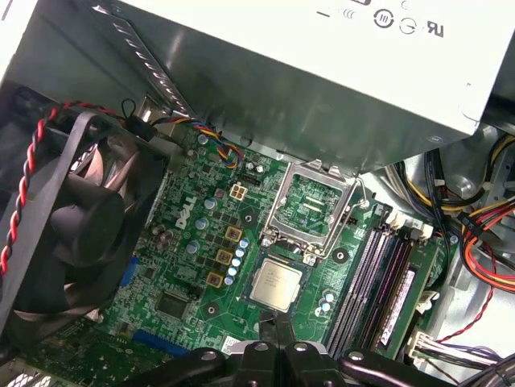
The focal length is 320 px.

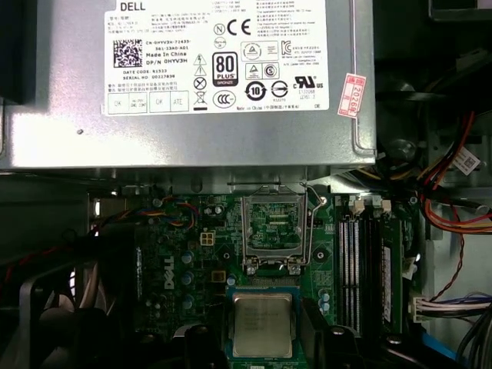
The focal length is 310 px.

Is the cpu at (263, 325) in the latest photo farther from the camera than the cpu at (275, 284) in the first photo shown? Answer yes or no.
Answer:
No.
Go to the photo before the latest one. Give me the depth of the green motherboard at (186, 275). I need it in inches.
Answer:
9.6 in.
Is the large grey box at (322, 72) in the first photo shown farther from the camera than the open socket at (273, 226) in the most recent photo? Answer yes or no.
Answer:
No.
